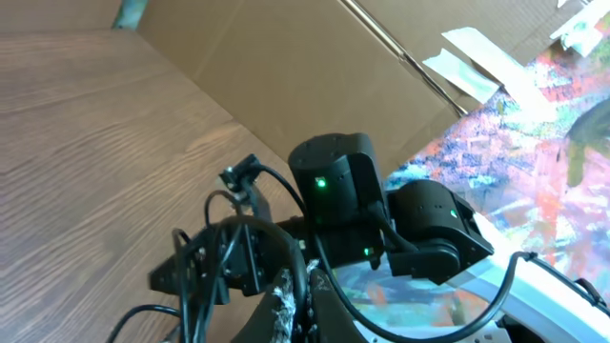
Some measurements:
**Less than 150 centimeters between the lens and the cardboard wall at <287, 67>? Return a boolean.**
True

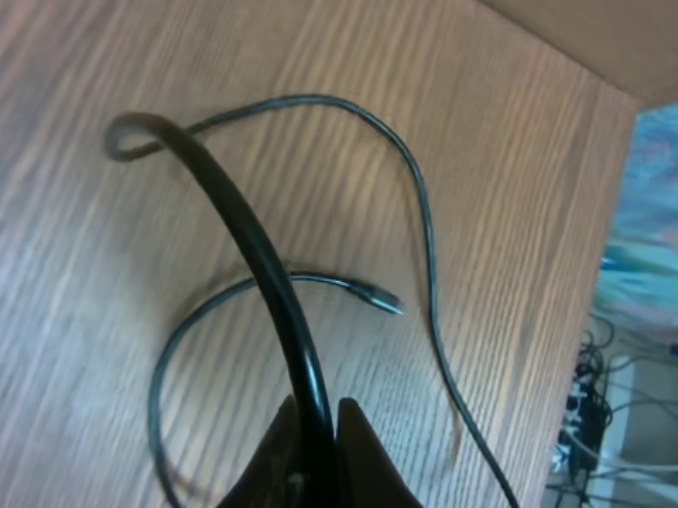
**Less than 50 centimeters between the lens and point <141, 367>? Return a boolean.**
True

